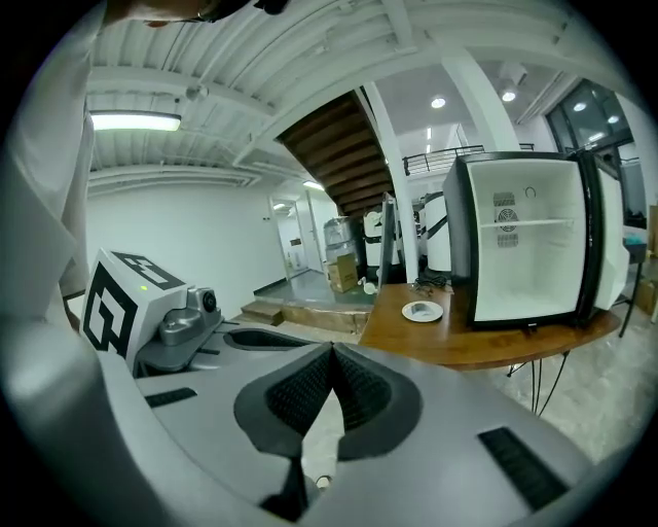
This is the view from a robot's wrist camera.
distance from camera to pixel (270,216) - 3971mm
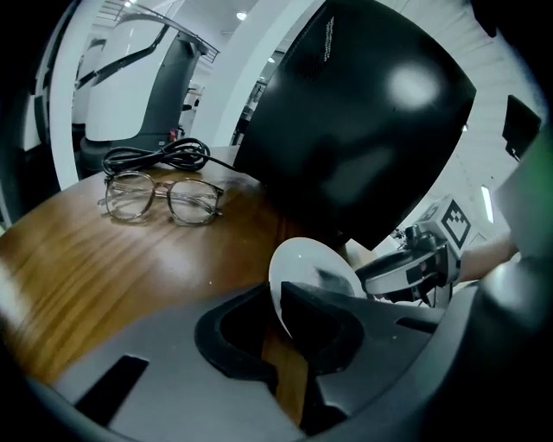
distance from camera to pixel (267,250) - 194mm
